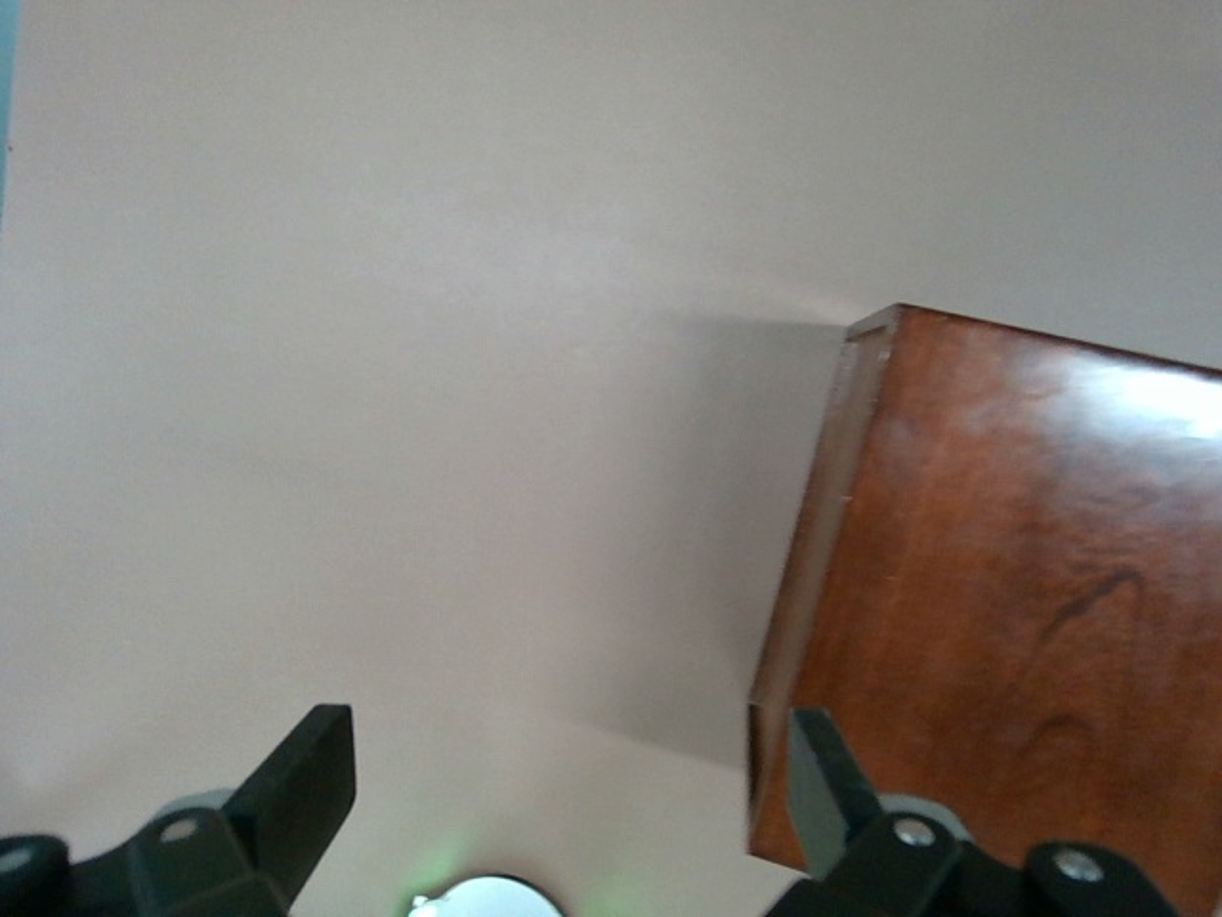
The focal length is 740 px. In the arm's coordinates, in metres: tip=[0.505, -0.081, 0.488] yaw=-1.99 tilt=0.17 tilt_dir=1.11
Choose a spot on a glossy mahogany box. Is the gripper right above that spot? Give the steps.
Glossy mahogany box: at (999, 610)
Spot straight below the gripper: (702, 491)
Offset right in the image ≈ 0.178 m
Offset up in the image ≈ -0.043 m
Image right, in the arm's axes = (cos(yaw), sin(yaw)) = (cos(-1.99), sin(-1.99)) = (-0.407, -0.913)
Image up, in the arm's axes = (-sin(yaw), cos(yaw)) = (0.913, -0.407)
Move = offset right * image right + offset up * image up = 0.178 * (-0.407, -0.913) + (-0.043) * (0.913, -0.407) = (-0.112, -0.145) m
New position = tip + move = (0.505, -0.081) + (-0.112, -0.145) = (0.393, -0.226) m
Distance to move = sqrt((-0.112)^2 + (-0.145)^2) = 0.183 m
Lined up (within 0.02 m)? 0.183 >= 0.02, so no
